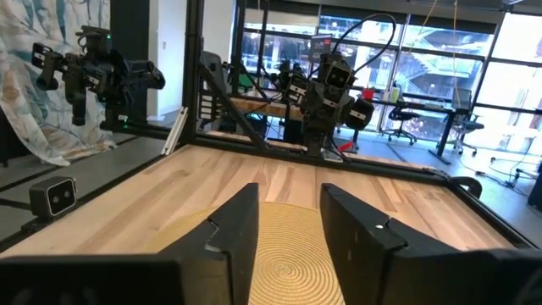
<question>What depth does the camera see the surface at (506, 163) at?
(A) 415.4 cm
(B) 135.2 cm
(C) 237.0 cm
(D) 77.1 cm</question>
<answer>A</answer>
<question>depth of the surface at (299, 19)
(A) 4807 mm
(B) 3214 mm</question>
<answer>A</answer>
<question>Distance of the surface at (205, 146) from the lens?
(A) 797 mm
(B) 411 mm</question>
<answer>A</answer>
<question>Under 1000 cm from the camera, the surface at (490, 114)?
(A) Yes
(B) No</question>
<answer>A</answer>
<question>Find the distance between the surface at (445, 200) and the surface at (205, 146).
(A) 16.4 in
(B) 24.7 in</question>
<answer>B</answer>
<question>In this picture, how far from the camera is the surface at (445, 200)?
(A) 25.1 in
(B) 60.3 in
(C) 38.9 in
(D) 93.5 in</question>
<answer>A</answer>
